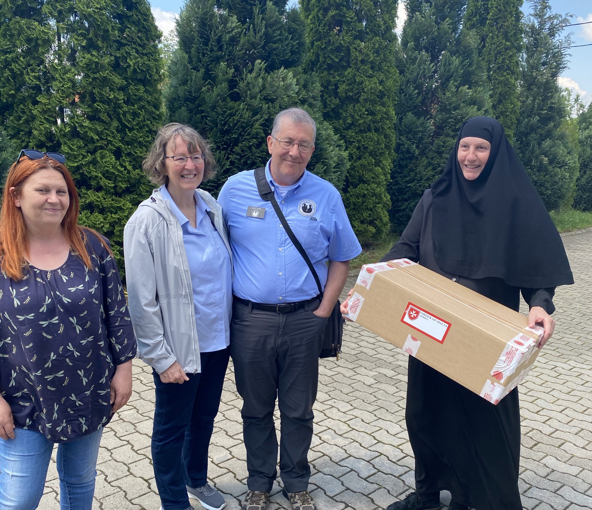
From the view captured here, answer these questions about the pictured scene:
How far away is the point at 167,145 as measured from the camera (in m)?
2.53

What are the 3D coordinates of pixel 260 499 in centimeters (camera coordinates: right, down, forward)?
(-21, 141, 291)

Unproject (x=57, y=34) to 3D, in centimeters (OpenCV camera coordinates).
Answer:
(-301, -278, 636)

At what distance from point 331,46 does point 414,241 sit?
767cm

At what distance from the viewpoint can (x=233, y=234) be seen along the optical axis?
2850 mm

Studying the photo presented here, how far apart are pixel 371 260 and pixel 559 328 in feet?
12.5

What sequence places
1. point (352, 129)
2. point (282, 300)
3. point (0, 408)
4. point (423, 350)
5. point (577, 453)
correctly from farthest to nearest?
point (352, 129) > point (577, 453) > point (282, 300) > point (423, 350) > point (0, 408)

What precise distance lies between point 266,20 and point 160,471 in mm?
6285

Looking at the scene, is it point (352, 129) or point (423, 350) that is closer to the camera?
point (423, 350)

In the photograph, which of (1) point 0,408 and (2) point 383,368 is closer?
(1) point 0,408

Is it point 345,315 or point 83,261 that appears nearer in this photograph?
point 83,261

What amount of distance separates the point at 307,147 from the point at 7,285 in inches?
64.5

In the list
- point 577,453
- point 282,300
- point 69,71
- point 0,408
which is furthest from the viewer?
point 69,71

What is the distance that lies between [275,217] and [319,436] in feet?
6.15

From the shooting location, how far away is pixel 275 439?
9.83ft

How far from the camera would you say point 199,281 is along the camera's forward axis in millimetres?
2533

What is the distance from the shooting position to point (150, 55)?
22.0 ft

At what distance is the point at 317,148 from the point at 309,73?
2594 millimetres

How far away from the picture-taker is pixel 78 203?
2.16m

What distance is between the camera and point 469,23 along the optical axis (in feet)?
47.4

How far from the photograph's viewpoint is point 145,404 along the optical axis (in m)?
4.25

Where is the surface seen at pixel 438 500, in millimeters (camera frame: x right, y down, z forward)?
(839, 1441, 2959)

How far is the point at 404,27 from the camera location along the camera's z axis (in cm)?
1155
